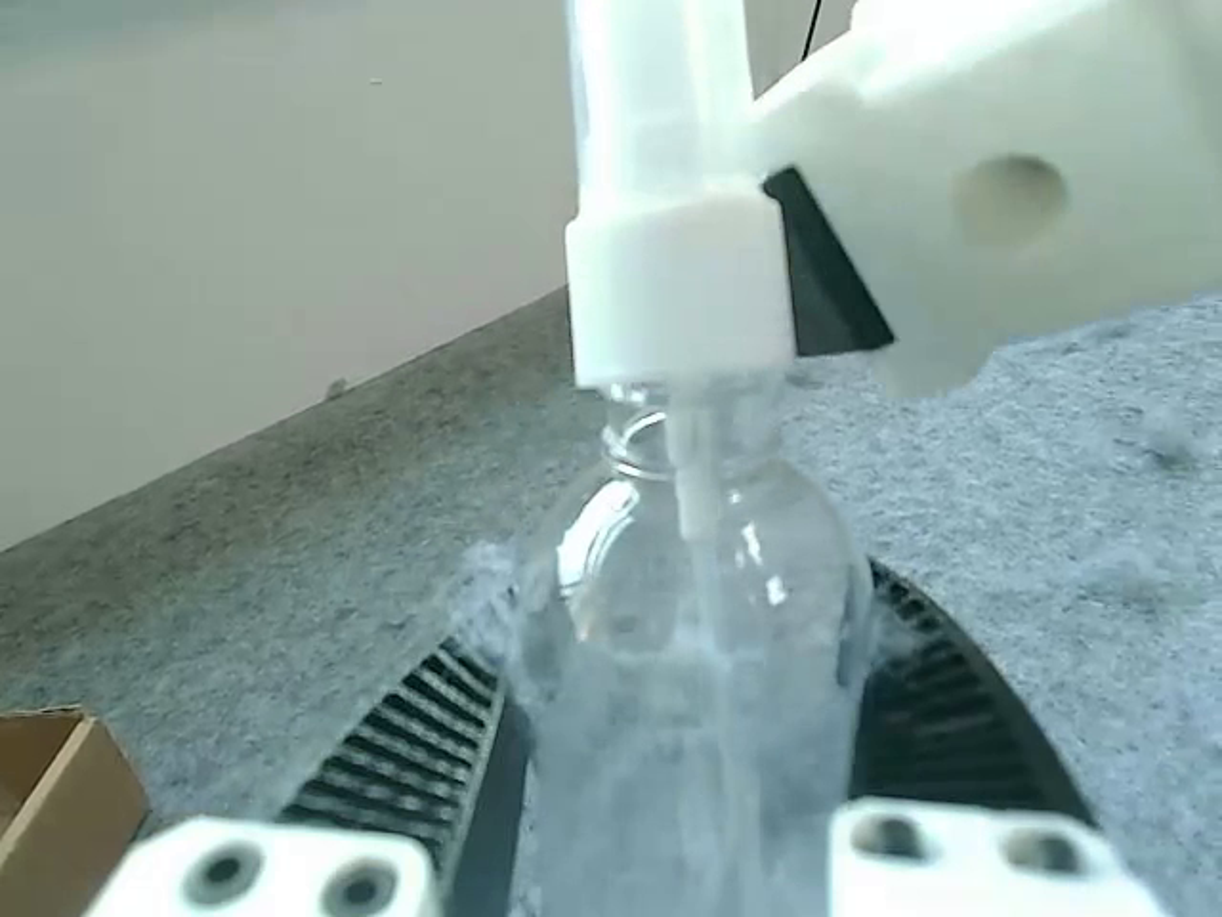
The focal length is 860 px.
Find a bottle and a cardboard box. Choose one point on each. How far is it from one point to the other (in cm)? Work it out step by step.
Bottle: at (697, 654), depth ≈ 9.5 cm
Cardboard box: at (73, 803), depth ≈ 24.4 cm
Difference across the image ≈ 17.9 cm
Depth difference = 24.4 - 9.5 = 14.9 cm
Total distance = √(difference across the image² + depth difference²) = √(17.9² + 14.9²) = 23.3 cm
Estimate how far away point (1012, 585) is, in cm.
29.5
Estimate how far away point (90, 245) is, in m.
0.410
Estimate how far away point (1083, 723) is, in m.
0.246
